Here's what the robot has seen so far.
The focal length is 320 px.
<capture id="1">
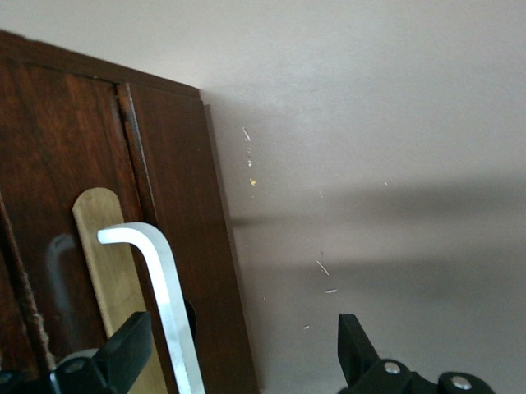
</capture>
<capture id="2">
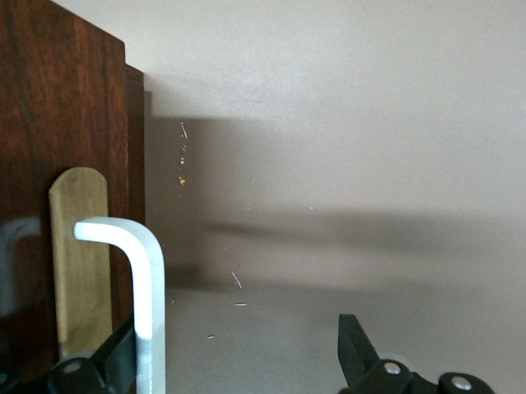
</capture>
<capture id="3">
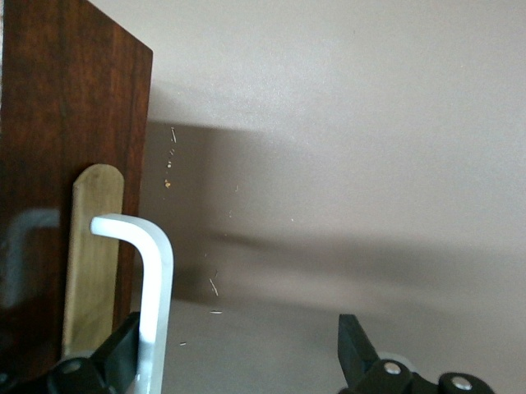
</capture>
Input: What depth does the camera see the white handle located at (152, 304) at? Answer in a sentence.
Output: Its depth is about 13.1 cm.
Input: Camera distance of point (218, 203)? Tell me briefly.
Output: 28.7 cm from the camera.
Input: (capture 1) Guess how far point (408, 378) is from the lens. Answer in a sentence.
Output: The depth is 9.9 cm.
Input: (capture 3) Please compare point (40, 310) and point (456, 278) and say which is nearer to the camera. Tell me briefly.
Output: Point (40, 310), by the look of it.
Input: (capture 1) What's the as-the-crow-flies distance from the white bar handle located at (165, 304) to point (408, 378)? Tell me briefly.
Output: Looks like 10.6 cm.
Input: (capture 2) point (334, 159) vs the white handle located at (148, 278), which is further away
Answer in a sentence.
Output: Point (334, 159) sits farther back.
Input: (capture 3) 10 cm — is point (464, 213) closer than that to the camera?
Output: no
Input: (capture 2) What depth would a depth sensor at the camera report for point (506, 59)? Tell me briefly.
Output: Depth: 23.6 cm.
